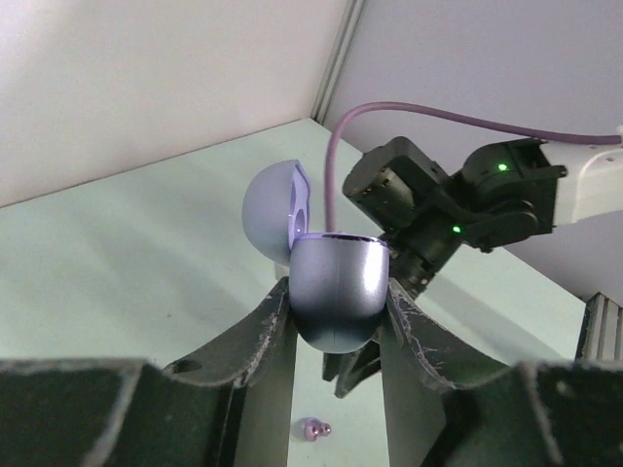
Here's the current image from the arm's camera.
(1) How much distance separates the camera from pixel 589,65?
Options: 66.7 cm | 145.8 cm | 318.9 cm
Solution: 66.7 cm
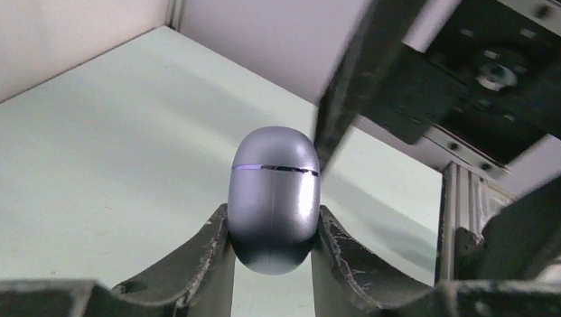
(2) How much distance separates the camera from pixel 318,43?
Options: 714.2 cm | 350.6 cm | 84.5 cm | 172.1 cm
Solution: 84.5 cm
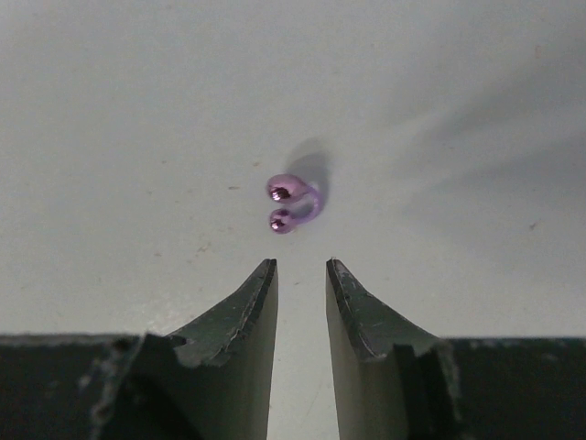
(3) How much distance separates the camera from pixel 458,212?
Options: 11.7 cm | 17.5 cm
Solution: 17.5 cm
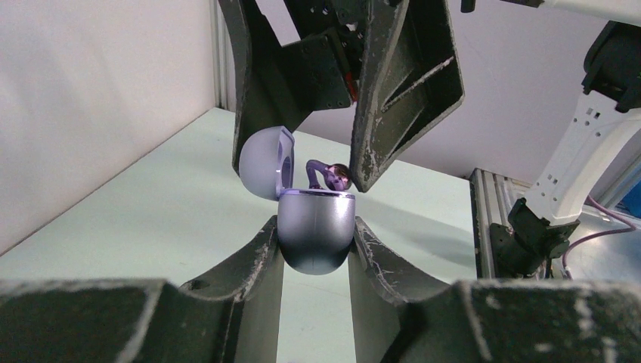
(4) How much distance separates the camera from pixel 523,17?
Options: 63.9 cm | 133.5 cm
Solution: 63.9 cm
